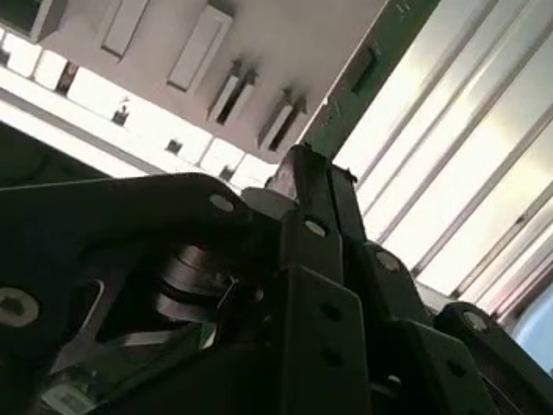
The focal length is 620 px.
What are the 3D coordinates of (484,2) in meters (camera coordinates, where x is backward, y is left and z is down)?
(-0.371, -0.124, -0.122)

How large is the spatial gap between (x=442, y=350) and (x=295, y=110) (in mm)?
291

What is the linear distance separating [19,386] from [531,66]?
1.270 feet

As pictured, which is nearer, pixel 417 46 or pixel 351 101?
pixel 351 101

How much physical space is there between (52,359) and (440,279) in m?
0.425

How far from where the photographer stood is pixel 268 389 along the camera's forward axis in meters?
0.080

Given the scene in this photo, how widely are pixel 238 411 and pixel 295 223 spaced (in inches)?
2.05

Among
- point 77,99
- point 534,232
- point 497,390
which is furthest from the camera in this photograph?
point 534,232

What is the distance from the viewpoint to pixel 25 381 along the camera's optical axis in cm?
6.9

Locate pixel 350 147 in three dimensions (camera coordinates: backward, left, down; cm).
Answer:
(-41.7, -4.9, -4.0)

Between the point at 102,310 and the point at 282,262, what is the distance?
0.032m

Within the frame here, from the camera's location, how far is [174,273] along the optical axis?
0.110 m

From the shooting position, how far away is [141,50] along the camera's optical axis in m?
0.376

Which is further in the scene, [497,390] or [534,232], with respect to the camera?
[534,232]

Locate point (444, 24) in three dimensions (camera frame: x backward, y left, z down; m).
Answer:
(-0.377, -0.101, -0.111)

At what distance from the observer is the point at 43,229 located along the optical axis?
8.7 centimetres

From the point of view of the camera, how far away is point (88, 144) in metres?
0.414

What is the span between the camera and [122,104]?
40.2 cm

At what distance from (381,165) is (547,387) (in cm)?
31.9

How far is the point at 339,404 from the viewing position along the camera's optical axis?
76 mm

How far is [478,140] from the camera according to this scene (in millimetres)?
413

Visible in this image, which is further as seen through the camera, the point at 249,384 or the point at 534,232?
the point at 534,232

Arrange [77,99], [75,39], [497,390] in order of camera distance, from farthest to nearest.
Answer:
[77,99] → [75,39] → [497,390]
